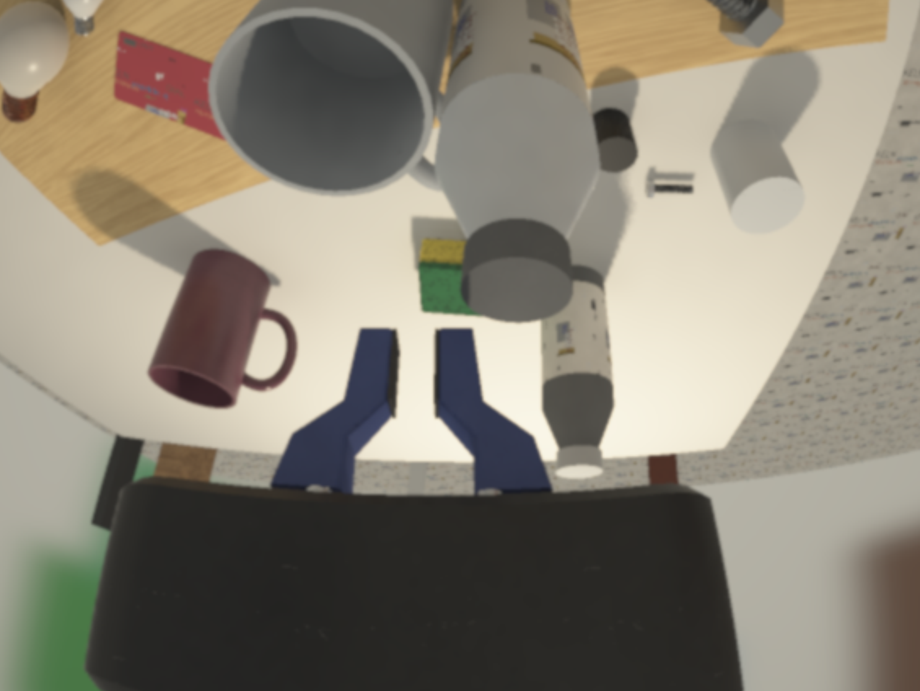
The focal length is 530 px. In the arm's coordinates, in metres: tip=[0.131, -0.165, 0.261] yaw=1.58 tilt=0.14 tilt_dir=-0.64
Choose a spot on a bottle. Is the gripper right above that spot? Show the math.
Bottle: pixel (516, 145)
Spot straight below the gripper: (459, 42)
Gap right in the image ≈ 0.024 m
Gap up in the image ≈ 0.036 m (as if seen from straight overhead; perspective puts the point's pixel below the landing spot)
Image right, in the arm's axes = (cos(yaw), sin(yaw)) = (cos(1.58), sin(1.58)) = (-0.009, 1.000)
Image up, in the arm's axes = (-sin(yaw), cos(yaw)) = (-1.000, -0.009)
Move = gap right × image right + gap up × image up = 0.024 × (-0.009, 1.000) + 0.036 × (-1.000, -0.009) = (-0.036, 0.024) m
Goal = tip + move = (0.131, -0.165) + (-0.036, 0.024) = (0.095, -0.141) m
Length of the move = √((-0.036)² + 0.024²) = 0.043 m
Lined up (within 0.02 m)? 0.043 ≥ 0.02, so no
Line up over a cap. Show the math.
Cap: pixel (614, 140)
Spot straight below the gripper: (459, 42)
Gap right in the image ≈ 0.081 m
Gap up in the image ≈ -0.036 m
Image right, in the arm's axes = (cos(yaw), sin(yaw)) = (cos(1.58), sin(1.58)) = (-0.009, 1.000)
Image up, in the arm's axes = (-sin(yaw), cos(yaw)) = (-1.000, -0.009)
Move = gap right × image right + gap up × image up = 0.081 × (-0.009, 1.000) + (-0.036) × (-1.000, -0.009) = (0.035, 0.081) m
Goal = tip + move = (0.131, -0.165) + (0.035, 0.081) = (0.166, -0.084) m
Length of the move = √(0.035² + 0.081²) = 0.088 m
Already lined up (within 0.02 m)? 0.088 ≥ 0.02, so no
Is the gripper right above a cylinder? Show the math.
Cylinder: pixel (756, 178)
Spot straight below the gripper: (459, 42)
Gap right in the image ≈ 0.156 m
Gap up in the image ≈ -0.033 m
Image right, in the arm's axes = (cos(yaw), sin(yaw)) = (cos(1.58), sin(1.58)) = (-0.009, 1.000)
Image up, in the arm's axes = (-sin(yaw), cos(yaw)) = (-1.000, -0.009)
Move = gap right × image right + gap up × image up = 0.156 × (-0.009, 1.000) + (-0.033) × (-1.000, -0.009) = (0.032, 0.156) m
Goal = tip + move = (0.131, -0.165) + (0.032, 0.156) = (0.163, -0.009) m
Length of the move = √(0.032² + 0.156²) = 0.159 m
Lined up (within 0.02 m)? 0.159 ≥ 0.02, so no
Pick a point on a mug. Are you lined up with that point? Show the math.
Mug: pixel (334, 74)
Spot straight below the gripper: (459, 42)
Gap right in the image ≈ -0.064 m
Gap up in the image ≈ -0.014 m
Image right, in the arm's axes = (cos(yaw), sin(yaw)) = (cos(1.58), sin(1.58)) = (-0.009, 1.000)
Image up, in the arm's axes = (-sin(yaw), cos(yaw)) = (-1.000, -0.009)
Move = gap right × image right + gap up × image up = -0.064 × (-0.009, 1.000) + (-0.014) × (-1.000, -0.009) = (0.015, -0.064) m
Goal = tip + move = (0.131, -0.165) + (0.015, -0.064) = (0.146, -0.229) m
Length of the move = √(0.015² + (-0.064)²) = 0.066 m
Lined up (within 0.02 m)? 0.066 ≥ 0.02, so no
